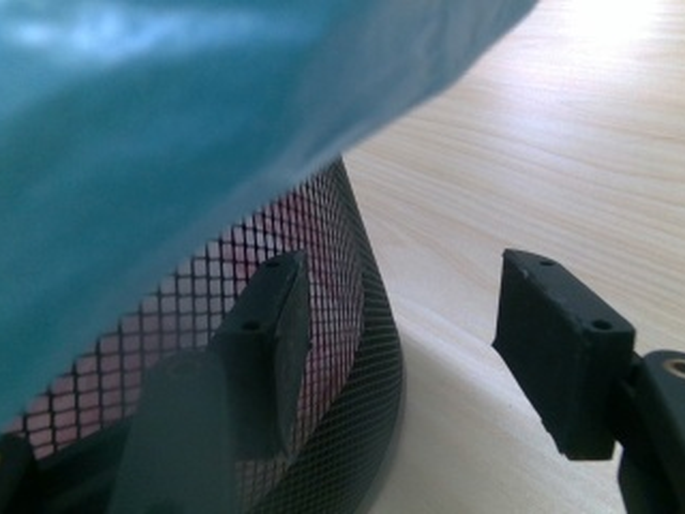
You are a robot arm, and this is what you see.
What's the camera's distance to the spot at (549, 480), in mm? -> 179 millimeters, roughly.
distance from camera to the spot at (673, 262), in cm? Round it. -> About 22 centimeters from the camera.
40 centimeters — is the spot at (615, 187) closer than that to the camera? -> yes
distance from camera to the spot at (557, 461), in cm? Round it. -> 18 centimeters.
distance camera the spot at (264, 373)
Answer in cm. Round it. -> It's about 7 centimeters away.
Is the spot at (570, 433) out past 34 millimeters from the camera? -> yes
